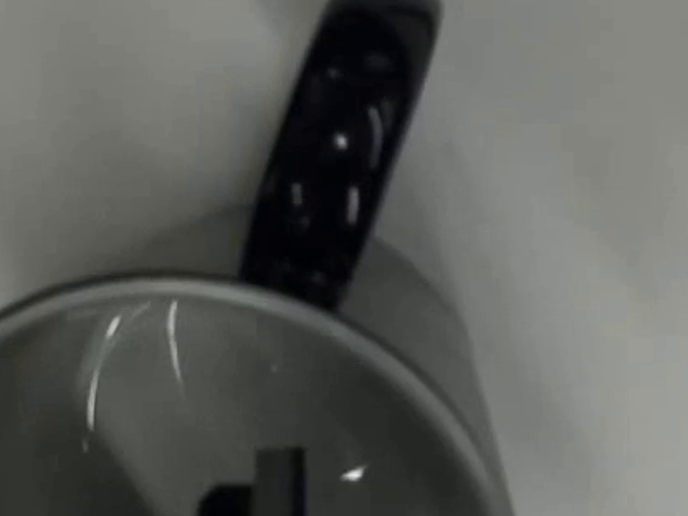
The camera is separated from point column 88, row 351 by 23.5 cm.
Along the camera's viewing axis, point column 2, row 136 is 23.6 cm out.
Point column 2, row 136 and point column 106, row 376 sit about 5.0 cm from each other.
As the crow flies, point column 556, row 243 to point column 449, row 348 is 3.1 cm.
In this image, the depth of point column 578, row 468 is roughly 23.4 cm.
Point column 106, row 376 lies at roughly 23.7 cm from the camera.
